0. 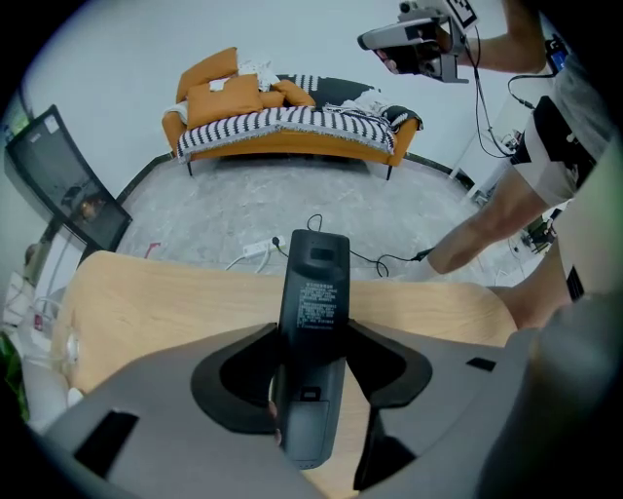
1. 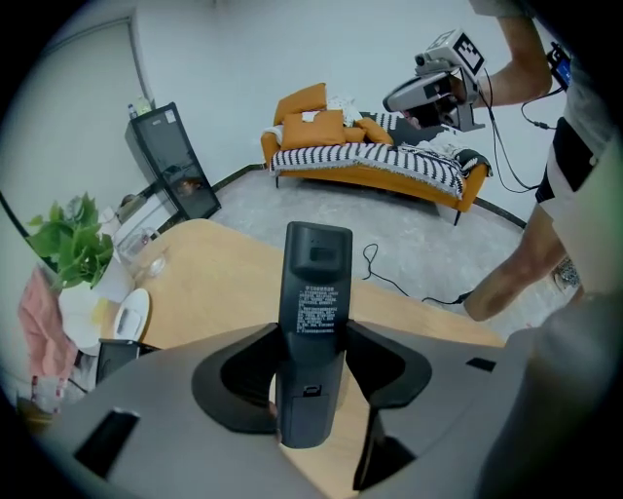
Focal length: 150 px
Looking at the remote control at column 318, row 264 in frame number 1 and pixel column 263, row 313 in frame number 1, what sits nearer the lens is the remote control at column 318, row 264 in frame number 1.
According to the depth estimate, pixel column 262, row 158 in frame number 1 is 187.2cm from the camera.
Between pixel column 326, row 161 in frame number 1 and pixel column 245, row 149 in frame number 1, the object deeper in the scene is pixel column 245, row 149 in frame number 1.
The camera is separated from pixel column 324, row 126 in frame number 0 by 71.5cm.
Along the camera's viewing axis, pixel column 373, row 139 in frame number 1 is 103.8cm out.
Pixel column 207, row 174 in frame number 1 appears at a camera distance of 146.4cm.
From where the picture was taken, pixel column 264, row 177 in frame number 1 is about 171.9cm away.
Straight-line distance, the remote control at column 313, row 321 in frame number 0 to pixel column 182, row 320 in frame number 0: 13.0cm.
